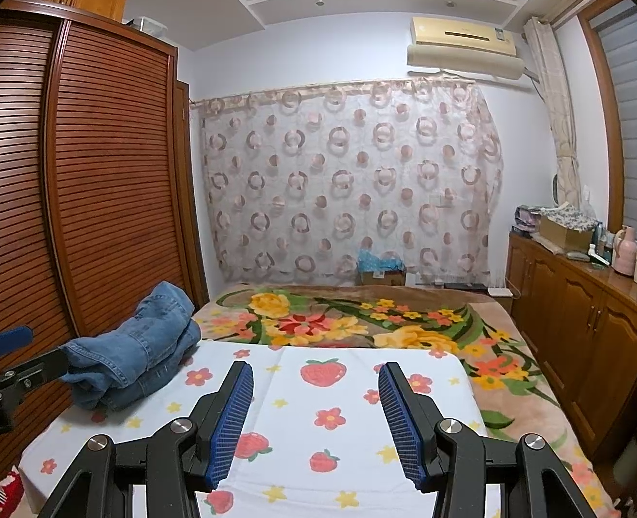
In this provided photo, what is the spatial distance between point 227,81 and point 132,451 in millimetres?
2607

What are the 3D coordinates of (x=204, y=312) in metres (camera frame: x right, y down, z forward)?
(-0.532, 0.241, 1.356)

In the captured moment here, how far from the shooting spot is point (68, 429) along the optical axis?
29.1 cm

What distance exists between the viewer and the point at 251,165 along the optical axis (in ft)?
7.319

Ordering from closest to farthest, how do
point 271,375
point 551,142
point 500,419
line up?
point 271,375
point 500,419
point 551,142

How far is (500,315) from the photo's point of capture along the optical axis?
124.4cm

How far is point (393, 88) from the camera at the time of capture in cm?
193.9

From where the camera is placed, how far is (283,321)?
1261 millimetres

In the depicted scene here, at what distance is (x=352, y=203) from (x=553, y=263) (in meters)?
1.426

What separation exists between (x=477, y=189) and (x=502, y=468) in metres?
2.280

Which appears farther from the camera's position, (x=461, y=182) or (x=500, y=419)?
(x=461, y=182)

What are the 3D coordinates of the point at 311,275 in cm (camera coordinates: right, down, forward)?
(-5.7, 12.9, 234.9)

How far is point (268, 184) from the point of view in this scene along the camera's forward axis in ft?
7.373

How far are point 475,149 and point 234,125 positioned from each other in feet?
5.899

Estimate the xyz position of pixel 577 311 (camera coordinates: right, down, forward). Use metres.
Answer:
(1.365, 0.221, 1.174)

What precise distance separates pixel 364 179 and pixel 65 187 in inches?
72.83

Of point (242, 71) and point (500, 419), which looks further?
point (242, 71)

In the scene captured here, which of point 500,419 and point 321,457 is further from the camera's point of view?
point 500,419

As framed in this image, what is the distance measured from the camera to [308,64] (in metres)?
1.985

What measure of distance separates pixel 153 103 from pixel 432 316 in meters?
1.533

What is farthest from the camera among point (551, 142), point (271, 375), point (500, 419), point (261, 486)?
point (551, 142)

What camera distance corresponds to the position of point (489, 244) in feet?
6.759

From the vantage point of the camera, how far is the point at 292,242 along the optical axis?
231.7 cm
